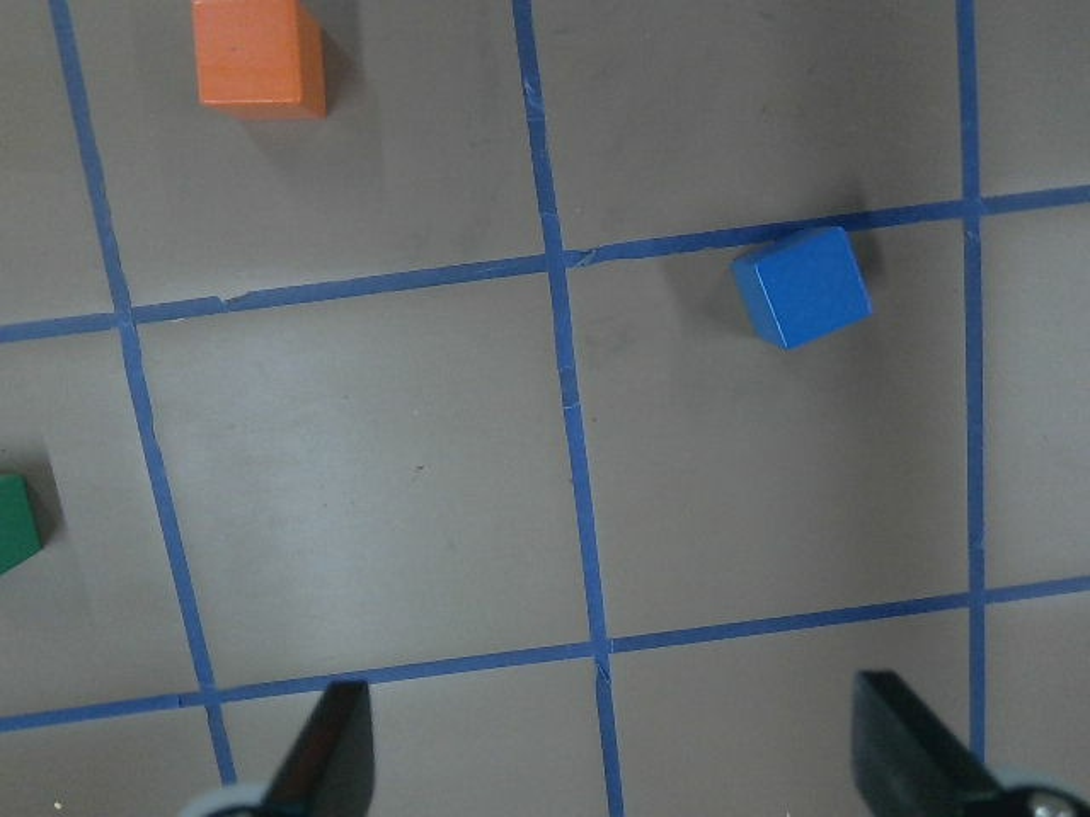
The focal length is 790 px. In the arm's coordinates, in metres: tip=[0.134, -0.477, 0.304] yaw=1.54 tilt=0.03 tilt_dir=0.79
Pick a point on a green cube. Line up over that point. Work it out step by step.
Green cube: pixel (21, 543)
Going straight down, the gripper lands at: (558, 438)
Offset right in the image ≈ -0.311 m
Offset up in the image ≈ -0.050 m
Image right, in the arm's axes = (cos(yaw), sin(yaw)) = (cos(1.54), sin(1.54)) = (0.031, 1.000)
Image up, in the arm's axes = (-sin(yaw), cos(yaw)) = (-1.000, 0.031)
Move = offset right * image right + offset up * image up = -0.311 * (0.031, 1.000) + (-0.050) * (-1.000, 0.031) = (0.040, -0.313) m
New position = tip + move = (0.134, -0.477) + (0.040, -0.313) = (0.174, -0.790) m
Length of the move = sqrt(0.040^2 + (-0.313)^2) = 0.316 m
Lined up before the move (within 0.02 m)? 0.316 >= 0.02, so no
